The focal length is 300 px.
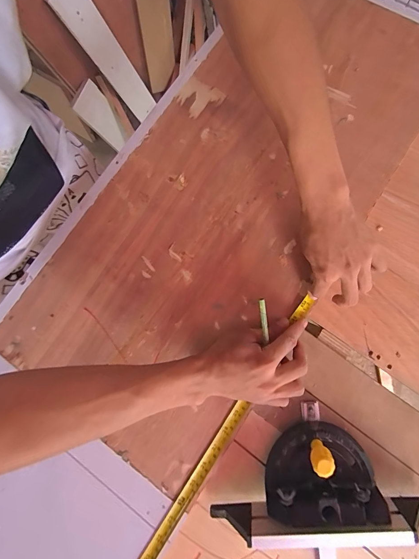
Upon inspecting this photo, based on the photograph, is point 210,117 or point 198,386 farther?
point 210,117

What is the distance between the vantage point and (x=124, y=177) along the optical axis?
489 millimetres

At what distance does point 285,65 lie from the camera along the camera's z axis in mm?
238

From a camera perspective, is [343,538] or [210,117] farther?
[210,117]

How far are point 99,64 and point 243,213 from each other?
0.92 m

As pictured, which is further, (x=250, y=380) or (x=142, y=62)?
(x=142, y=62)

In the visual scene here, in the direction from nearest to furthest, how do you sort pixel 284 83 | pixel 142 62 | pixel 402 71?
pixel 284 83, pixel 402 71, pixel 142 62

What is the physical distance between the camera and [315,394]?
0.45 metres

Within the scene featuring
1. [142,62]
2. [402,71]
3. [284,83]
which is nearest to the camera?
[284,83]

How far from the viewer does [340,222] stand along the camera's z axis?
1.084 feet

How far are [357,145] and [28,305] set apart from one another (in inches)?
22.60

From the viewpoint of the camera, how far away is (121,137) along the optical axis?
122.9 centimetres

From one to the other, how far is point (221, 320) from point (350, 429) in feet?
0.77

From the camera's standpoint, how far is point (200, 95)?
1.562 feet

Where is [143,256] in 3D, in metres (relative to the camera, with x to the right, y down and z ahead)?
(-0.099, -0.043, 0.475)

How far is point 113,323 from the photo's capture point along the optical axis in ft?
1.57

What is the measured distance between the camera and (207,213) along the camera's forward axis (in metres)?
0.47

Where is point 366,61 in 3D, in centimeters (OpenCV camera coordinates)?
(26.9, -37.4, 43.5)

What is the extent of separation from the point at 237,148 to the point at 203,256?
0.614 feet

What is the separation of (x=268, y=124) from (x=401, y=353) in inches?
15.92

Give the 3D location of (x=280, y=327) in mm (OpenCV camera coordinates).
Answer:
(102, 61, 424)

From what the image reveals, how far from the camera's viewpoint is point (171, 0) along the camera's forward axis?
96.1 centimetres

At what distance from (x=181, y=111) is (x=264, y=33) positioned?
0.923ft
